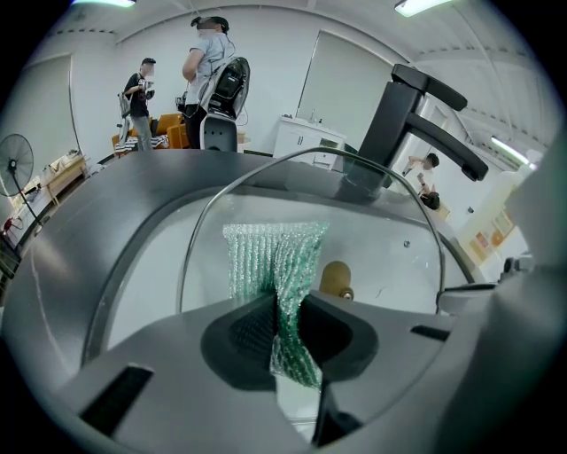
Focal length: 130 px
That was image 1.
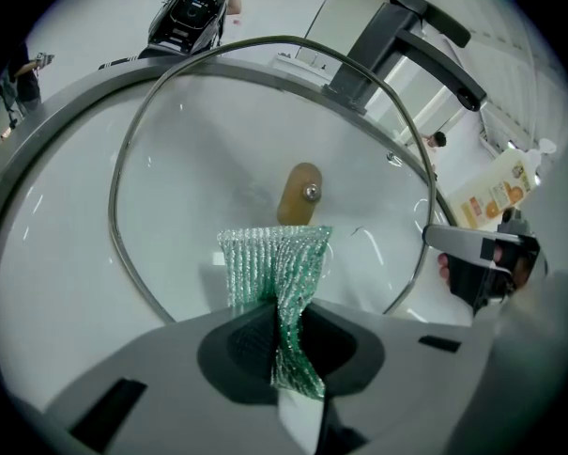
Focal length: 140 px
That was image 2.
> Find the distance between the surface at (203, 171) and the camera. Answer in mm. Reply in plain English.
The camera is 129 mm from the surface at (203, 171).
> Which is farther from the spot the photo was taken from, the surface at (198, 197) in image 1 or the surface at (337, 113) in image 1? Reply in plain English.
The surface at (337, 113) in image 1 is further away.
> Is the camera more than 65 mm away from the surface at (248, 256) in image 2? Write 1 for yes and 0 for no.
1
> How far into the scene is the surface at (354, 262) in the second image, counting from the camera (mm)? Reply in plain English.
Depth: 219 mm.
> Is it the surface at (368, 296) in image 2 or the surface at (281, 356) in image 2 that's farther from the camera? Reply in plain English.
That's the surface at (368, 296) in image 2.
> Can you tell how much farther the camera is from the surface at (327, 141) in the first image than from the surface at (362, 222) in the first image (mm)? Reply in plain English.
The surface at (327, 141) in the first image sits 1663 mm further back.
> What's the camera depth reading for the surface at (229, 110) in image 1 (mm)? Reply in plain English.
It's about 752 mm away.
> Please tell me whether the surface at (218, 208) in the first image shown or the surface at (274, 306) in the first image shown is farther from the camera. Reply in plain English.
The surface at (218, 208) in the first image shown is further away.
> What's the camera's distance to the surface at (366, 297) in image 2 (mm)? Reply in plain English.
216 mm or so.
